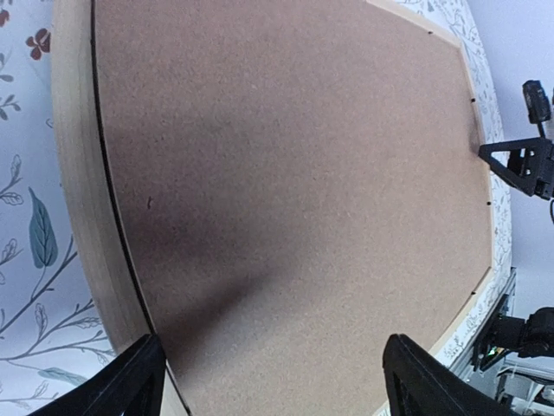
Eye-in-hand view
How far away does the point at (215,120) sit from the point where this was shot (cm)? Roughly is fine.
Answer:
13 cm
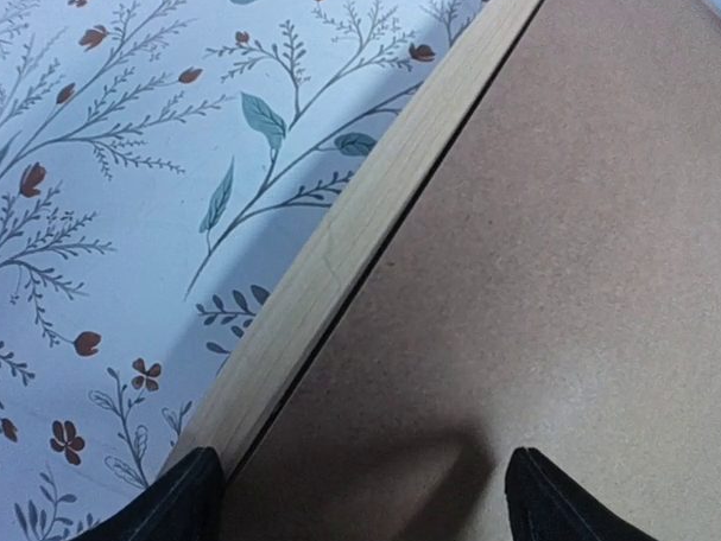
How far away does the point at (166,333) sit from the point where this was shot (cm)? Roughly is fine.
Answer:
13 cm
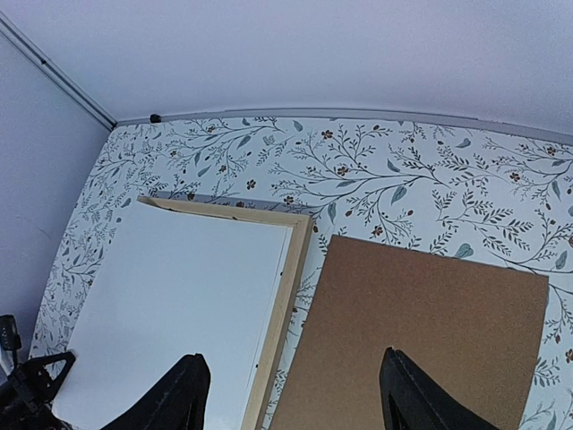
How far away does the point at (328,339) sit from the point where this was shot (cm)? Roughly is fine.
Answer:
35 cm
